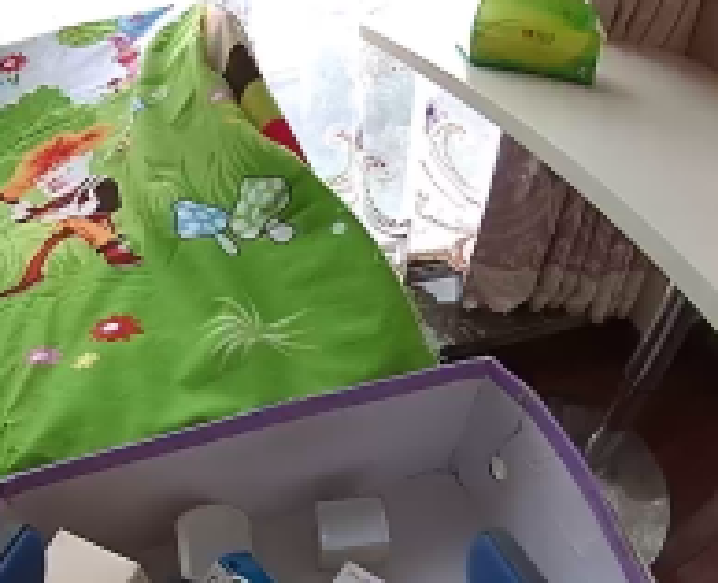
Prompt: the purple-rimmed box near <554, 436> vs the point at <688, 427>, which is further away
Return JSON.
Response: {"value": "point at <688, 427>"}

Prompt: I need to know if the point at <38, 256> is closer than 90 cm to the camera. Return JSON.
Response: {"value": true}

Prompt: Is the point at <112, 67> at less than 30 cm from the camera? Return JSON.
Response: {"value": false}

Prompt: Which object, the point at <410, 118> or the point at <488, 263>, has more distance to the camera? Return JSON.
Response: {"value": "point at <488, 263>"}

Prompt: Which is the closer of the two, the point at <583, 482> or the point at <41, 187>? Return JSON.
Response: {"value": "point at <583, 482>"}

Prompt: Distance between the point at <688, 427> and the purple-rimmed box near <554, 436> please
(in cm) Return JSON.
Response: {"value_cm": 109.9}

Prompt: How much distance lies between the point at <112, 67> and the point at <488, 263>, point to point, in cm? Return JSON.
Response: {"value_cm": 75.5}

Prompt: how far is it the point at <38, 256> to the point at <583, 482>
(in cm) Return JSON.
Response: {"value_cm": 42.0}

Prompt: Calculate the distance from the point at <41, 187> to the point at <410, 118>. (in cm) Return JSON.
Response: {"value_cm": 56.8}

